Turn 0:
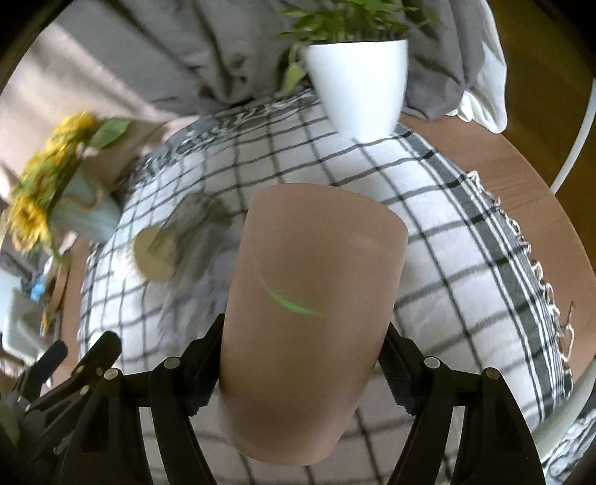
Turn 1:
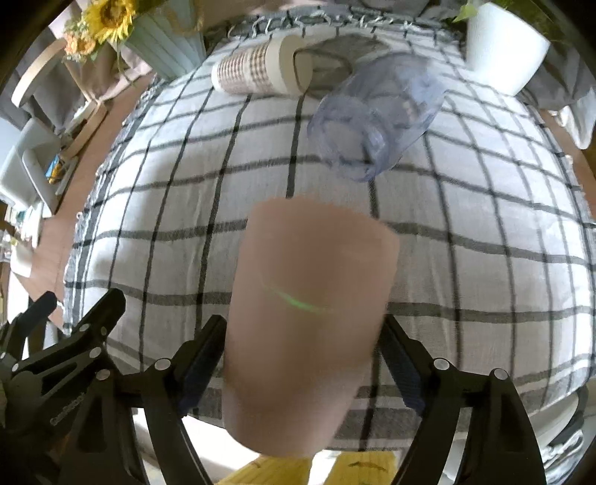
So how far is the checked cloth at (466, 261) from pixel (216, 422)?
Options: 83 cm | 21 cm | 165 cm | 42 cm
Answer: 21 cm
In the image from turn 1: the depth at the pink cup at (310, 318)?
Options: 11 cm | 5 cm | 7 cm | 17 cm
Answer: 7 cm
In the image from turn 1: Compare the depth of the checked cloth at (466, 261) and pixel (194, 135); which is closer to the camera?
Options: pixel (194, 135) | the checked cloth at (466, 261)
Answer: the checked cloth at (466, 261)
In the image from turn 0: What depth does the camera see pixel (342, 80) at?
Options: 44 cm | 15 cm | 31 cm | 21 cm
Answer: 21 cm
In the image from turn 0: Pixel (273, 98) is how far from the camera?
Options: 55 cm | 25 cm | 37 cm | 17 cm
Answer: 37 cm
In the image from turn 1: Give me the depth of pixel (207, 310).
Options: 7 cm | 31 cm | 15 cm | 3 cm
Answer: 15 cm
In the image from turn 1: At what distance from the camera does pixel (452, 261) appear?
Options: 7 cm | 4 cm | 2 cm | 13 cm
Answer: 13 cm
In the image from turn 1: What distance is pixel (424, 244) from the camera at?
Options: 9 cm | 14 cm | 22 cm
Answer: 14 cm
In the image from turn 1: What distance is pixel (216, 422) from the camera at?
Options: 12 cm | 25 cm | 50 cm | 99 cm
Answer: 12 cm
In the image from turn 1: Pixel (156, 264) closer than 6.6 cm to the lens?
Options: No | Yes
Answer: No
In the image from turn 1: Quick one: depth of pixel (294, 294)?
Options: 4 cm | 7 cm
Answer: 7 cm
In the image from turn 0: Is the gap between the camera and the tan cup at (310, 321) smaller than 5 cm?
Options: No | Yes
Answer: No
